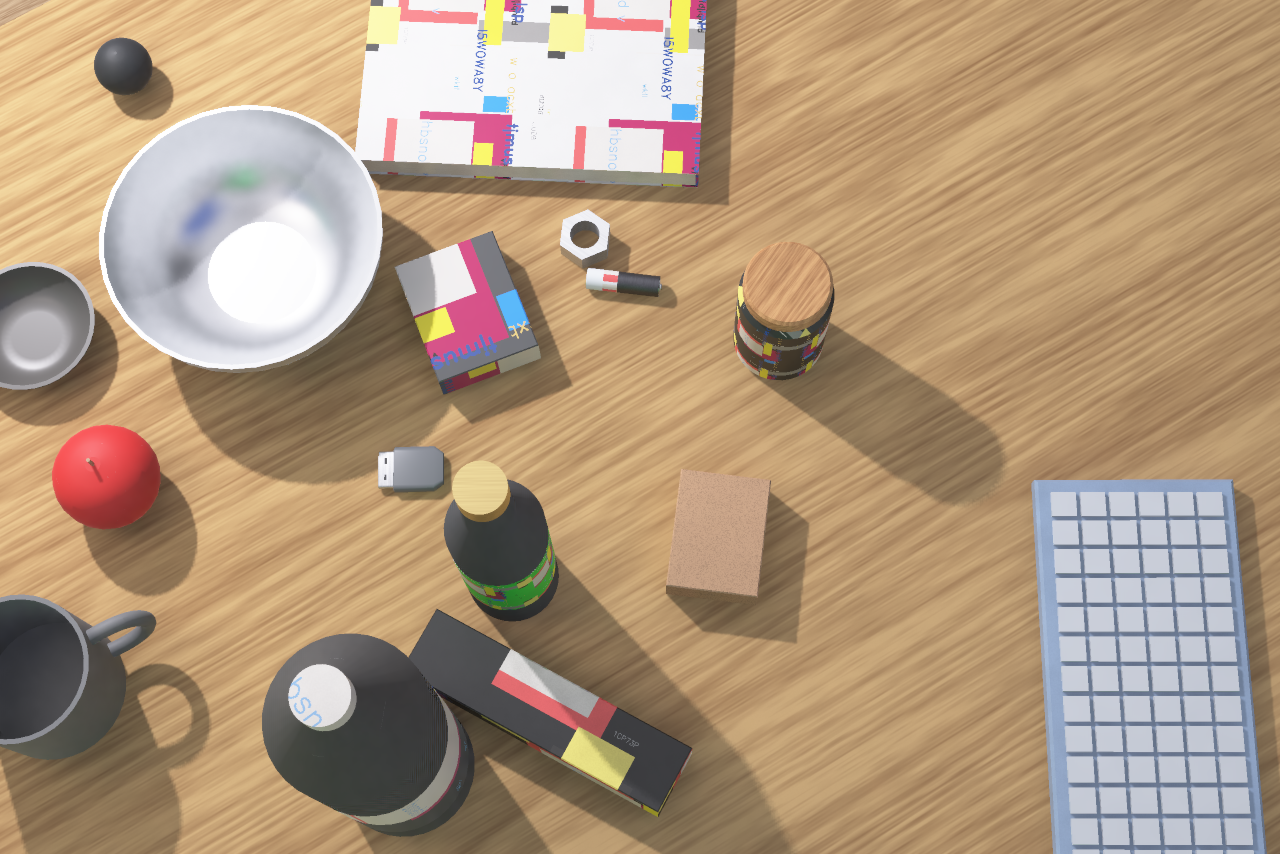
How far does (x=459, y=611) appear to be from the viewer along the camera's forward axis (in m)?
1.217

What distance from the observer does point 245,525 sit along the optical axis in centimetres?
123.5

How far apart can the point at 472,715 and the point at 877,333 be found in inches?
14.67

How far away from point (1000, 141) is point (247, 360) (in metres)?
0.540

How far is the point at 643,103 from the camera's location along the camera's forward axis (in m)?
1.293

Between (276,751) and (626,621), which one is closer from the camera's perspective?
(276,751)

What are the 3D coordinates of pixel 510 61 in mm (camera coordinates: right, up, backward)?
(-90, 255, -1304)

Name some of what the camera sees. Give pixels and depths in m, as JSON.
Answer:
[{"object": "jar", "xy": [783, 310], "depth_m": 1.157}, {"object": "bottle", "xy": [500, 543], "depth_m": 1.055}]

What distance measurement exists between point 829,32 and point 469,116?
0.265 meters

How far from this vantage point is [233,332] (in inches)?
49.86

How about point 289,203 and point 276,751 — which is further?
point 289,203

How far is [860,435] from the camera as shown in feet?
4.094

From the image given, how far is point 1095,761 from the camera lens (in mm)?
1171

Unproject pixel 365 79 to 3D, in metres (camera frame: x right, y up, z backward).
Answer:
(-0.191, 0.242, -1.301)

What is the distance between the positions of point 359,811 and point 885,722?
0.364 metres

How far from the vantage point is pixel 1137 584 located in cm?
120.0

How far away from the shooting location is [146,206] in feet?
4.126

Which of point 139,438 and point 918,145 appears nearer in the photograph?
point 139,438
